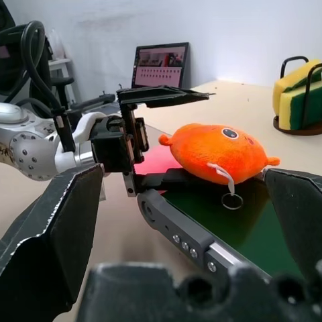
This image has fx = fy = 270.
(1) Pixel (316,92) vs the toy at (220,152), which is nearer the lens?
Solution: The toy at (220,152)
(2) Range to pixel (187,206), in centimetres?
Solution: 24.9 cm
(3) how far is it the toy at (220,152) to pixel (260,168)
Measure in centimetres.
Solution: 4.5 cm
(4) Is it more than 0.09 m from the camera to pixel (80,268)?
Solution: Nope
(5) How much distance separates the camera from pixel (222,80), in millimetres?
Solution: 838 mm
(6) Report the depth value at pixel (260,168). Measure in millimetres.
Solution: 249 mm
